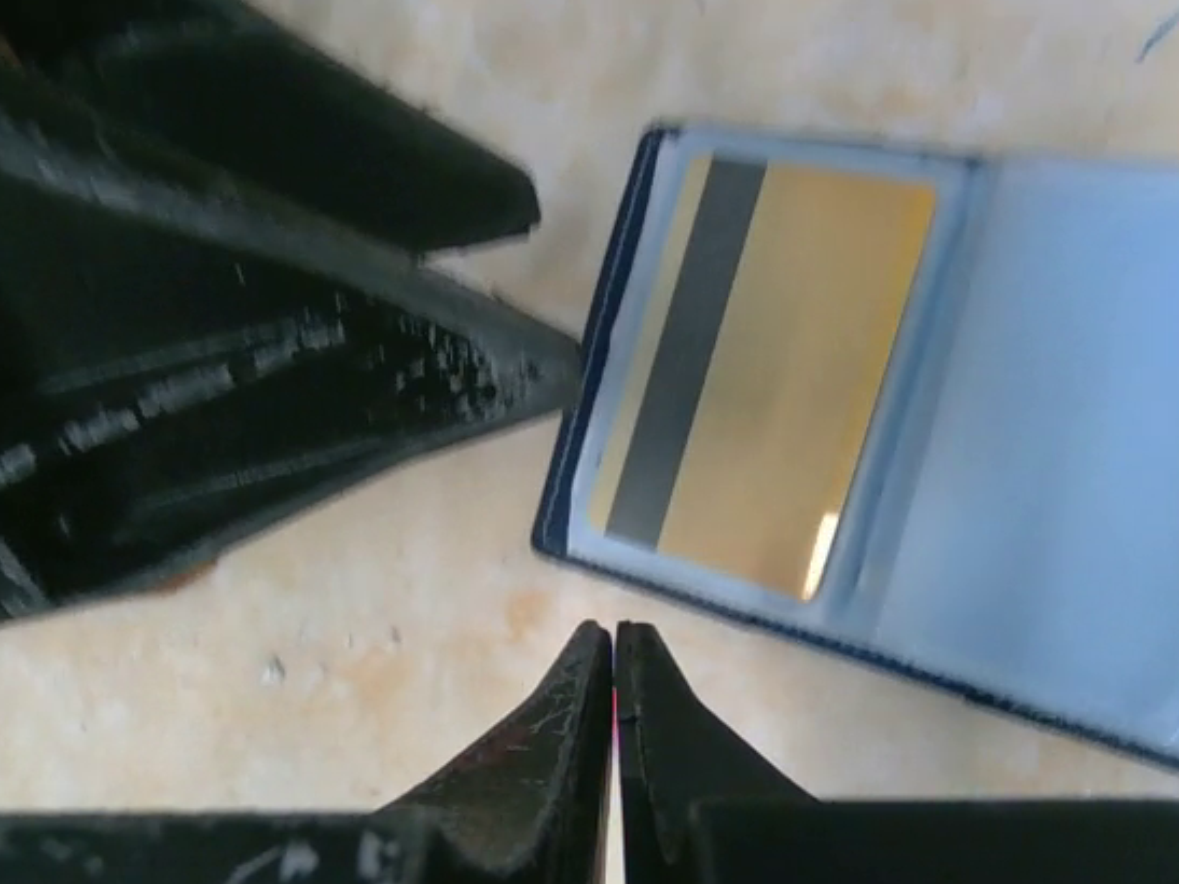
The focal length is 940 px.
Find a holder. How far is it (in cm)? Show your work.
Pixel: (1108, 419)
Edges: (963, 693), (1124, 165)
Apparent size = √((1124 - 963)² + (693 - 165)²) = 552 px
True size ≈ 9.7 cm
Distance = focal length × true size / apparent size = 940 × 9.7 / 552 = 16.5 cm
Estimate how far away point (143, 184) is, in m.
0.100
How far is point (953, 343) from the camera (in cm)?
17.4
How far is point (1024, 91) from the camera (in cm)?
18.4
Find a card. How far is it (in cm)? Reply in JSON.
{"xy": [764, 376], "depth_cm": 19.2}
